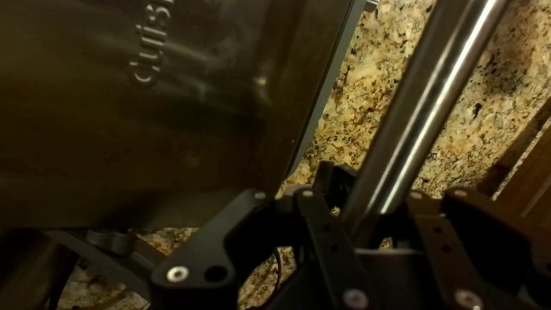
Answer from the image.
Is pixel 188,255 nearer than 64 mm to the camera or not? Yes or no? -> no
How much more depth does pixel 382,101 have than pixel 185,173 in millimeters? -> 164 mm
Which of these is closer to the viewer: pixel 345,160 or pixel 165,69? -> pixel 165,69
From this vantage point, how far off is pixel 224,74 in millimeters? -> 190 mm
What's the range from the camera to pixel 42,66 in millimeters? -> 161 mm
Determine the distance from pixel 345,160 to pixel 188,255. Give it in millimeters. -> 333 mm
